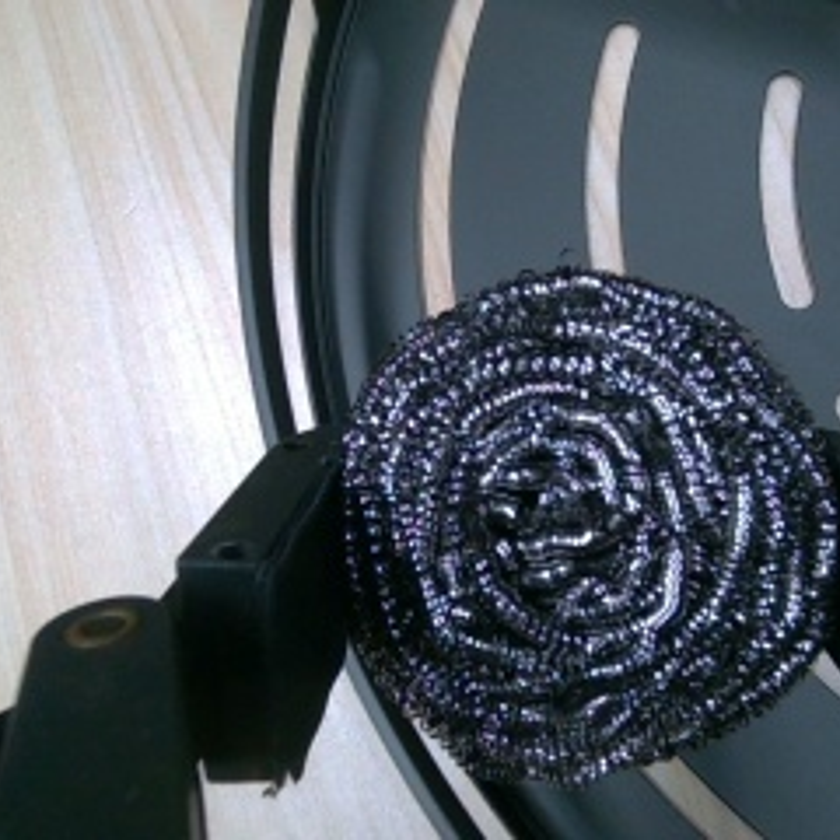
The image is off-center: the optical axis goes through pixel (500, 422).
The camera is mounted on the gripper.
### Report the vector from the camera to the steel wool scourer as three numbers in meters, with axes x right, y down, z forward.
(0.008, 0.009, 0.069)

